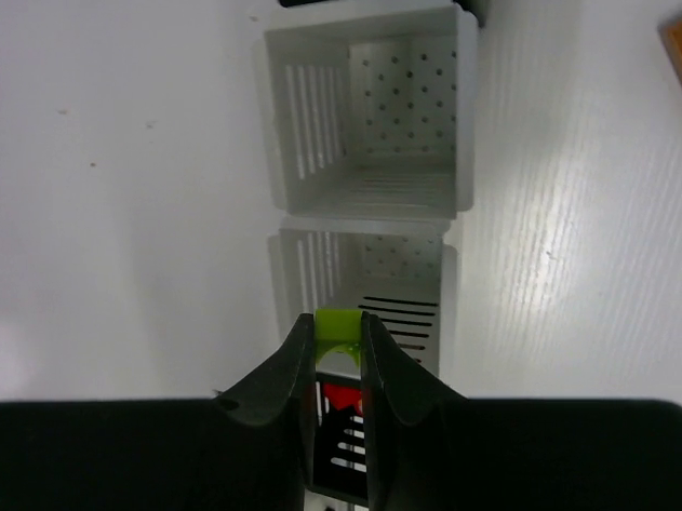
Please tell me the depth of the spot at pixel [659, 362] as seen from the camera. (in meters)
0.257

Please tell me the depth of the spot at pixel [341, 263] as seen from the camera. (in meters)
0.274

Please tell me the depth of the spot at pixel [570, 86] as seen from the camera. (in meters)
0.224

